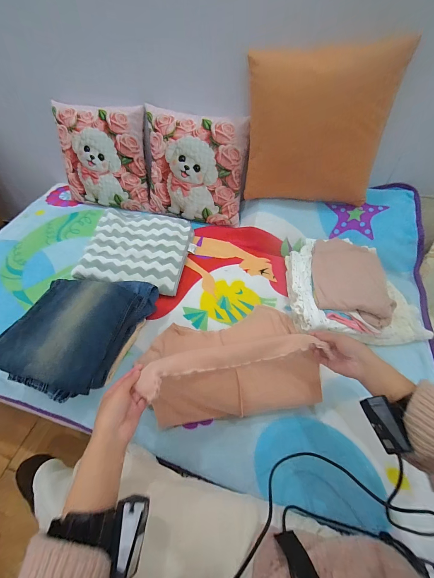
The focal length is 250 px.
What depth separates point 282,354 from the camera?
494 mm

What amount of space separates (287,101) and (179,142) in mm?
355

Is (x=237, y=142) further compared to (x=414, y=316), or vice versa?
(x=237, y=142)

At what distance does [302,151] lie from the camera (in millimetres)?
724

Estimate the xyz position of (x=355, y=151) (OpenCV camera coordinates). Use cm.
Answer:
(38.0, -37.8, 67.7)

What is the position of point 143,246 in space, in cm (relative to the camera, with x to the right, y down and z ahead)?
(-25.2, -14.7, 84.4)

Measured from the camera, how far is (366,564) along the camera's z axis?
0.339 metres

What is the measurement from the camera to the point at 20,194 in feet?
4.652

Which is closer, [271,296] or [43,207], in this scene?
[271,296]

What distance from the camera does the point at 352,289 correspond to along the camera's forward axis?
0.671 meters

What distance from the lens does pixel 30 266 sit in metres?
0.884

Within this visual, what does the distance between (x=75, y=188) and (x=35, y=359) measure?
81.0 centimetres

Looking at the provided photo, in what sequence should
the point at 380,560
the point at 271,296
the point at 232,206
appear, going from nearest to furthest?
the point at 380,560
the point at 271,296
the point at 232,206

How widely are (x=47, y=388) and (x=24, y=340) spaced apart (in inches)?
4.75

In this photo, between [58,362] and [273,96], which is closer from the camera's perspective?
[58,362]

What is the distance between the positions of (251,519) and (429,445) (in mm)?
271

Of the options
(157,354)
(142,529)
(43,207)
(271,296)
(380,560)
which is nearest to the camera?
(142,529)

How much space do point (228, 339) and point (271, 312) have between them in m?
0.151

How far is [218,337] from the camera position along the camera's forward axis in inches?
26.77

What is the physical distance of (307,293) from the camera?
687 millimetres

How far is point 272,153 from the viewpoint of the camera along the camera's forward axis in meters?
0.768

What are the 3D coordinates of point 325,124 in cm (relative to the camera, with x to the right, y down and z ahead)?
(28.7, -43.6, 65.2)

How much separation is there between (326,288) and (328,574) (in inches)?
21.62
